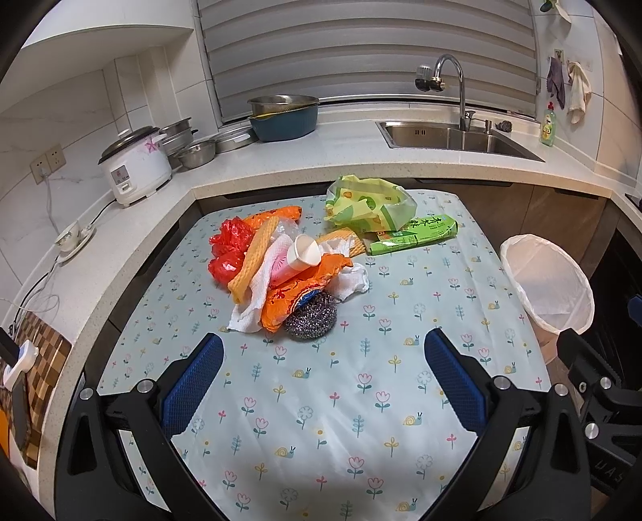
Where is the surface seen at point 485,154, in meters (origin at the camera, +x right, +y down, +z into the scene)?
(0.478, -0.309, 0.556)

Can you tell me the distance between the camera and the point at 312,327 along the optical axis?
0.937 ft

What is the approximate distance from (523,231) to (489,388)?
0.838 meters

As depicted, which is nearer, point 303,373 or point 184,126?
point 303,373

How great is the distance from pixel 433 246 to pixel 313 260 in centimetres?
21.7

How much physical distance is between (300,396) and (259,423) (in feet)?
0.188

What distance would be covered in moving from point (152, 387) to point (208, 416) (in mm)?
234

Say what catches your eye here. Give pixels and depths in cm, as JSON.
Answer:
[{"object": "green packet", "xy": [413, 235], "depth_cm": 39.7}, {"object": "rice cooker", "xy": [134, 164], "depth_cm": 57.4}, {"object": "red plastic bag", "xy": [225, 248], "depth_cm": 41.3}, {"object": "blue basin", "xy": [284, 120], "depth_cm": 76.4}, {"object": "paper cup", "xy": [305, 254], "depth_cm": 31.9}, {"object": "orange wrapper", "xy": [295, 290], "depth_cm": 28.9}]

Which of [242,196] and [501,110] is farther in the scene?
[501,110]

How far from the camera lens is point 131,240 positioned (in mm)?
458

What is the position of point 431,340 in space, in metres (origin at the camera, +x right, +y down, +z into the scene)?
(0.051, 0.037, 0.103)

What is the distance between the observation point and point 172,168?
0.806 metres

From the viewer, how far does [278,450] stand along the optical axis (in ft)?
0.648

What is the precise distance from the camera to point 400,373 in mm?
248

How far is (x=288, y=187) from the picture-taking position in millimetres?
606

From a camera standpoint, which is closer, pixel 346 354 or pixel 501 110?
pixel 346 354

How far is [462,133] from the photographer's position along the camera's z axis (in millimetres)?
829

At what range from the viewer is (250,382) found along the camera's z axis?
0.265 metres
